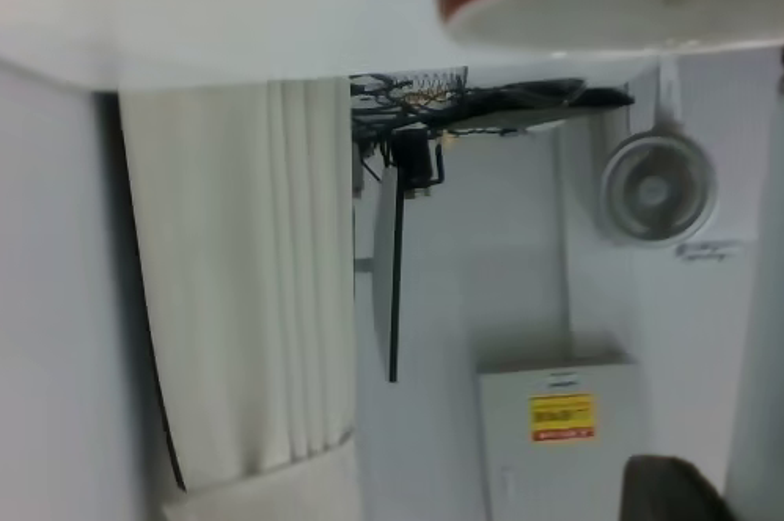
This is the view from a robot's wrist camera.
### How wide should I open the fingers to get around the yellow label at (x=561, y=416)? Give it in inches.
6.4 in

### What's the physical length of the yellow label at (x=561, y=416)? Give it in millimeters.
241 mm

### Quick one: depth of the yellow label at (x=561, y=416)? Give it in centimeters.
355.9 cm

